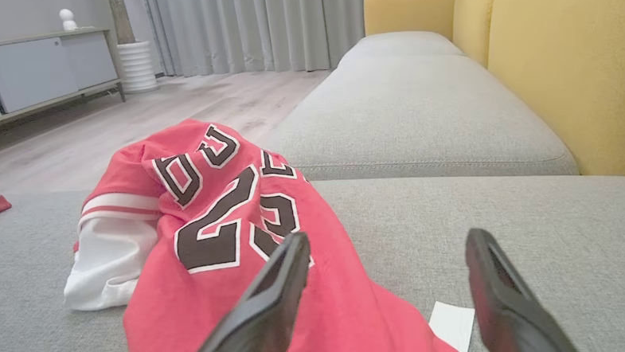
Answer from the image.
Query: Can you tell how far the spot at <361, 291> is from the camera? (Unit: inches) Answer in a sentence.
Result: The spot at <361, 291> sits 8.4 in from the camera.
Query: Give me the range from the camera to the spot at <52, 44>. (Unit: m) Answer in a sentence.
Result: The camera is separated from the spot at <52, 44> by 2.529 m.
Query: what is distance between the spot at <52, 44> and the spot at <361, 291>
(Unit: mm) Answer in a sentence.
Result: The 3D distance between the spot at <52, 44> and the spot at <361, 291> comes to 2859 mm.
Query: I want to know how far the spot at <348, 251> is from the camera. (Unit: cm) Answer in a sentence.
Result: The camera sees the spot at <348, 251> at a depth of 24.1 cm.
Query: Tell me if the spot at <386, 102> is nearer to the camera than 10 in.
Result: No
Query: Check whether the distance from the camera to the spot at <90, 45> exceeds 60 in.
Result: Yes
